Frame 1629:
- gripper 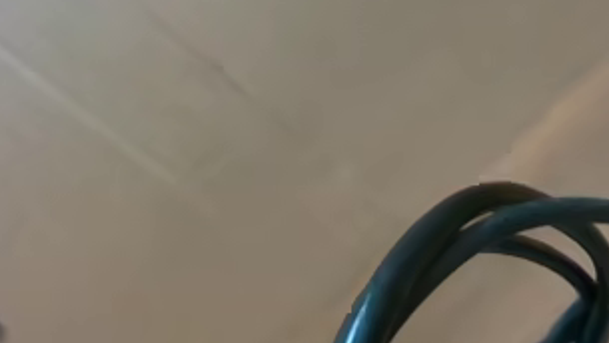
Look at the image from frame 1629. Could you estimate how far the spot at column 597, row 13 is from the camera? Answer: 0.617 m
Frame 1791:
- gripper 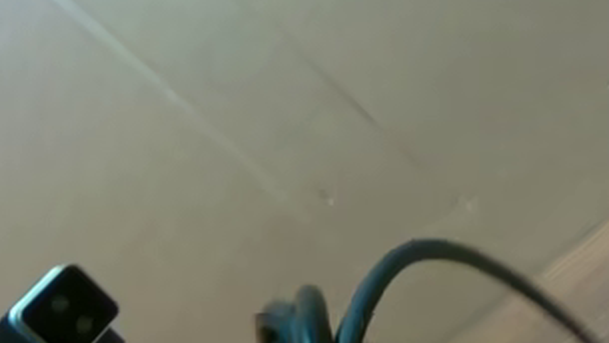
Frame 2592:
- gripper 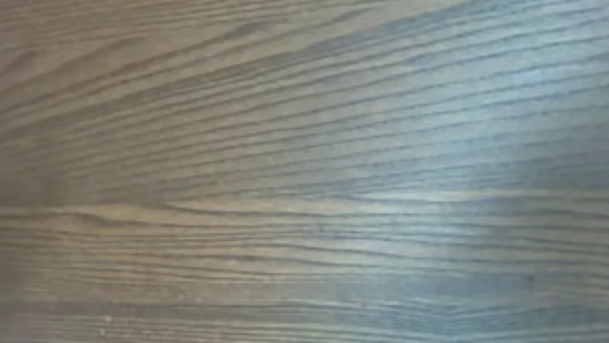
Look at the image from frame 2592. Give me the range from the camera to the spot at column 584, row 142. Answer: 0.376 m
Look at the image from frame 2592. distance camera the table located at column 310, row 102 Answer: 0.431 m
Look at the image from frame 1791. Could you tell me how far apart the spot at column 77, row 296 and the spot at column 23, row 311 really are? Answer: 0.028 m
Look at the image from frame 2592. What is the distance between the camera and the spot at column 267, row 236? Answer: 0.447 m
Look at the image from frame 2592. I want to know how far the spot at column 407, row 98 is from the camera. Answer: 0.409 m
